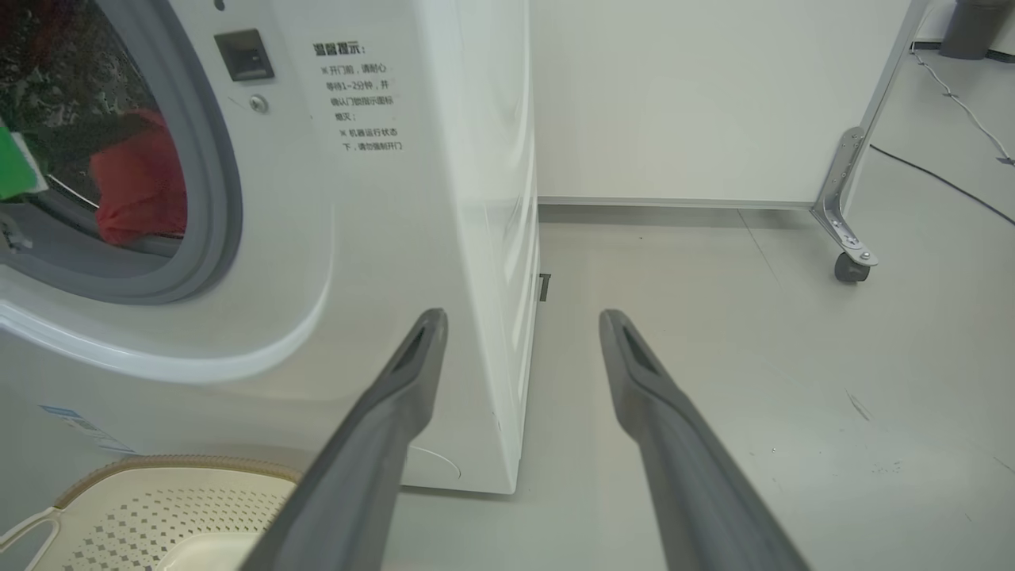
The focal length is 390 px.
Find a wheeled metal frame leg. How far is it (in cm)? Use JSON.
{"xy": [854, 264], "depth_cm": 64.0}
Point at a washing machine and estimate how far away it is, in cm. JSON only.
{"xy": [224, 274], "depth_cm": 26.2}
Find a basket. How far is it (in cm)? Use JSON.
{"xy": [160, 512], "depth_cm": 38.6}
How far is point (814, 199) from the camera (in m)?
0.74
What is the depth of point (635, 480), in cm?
44.5
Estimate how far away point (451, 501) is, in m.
0.44
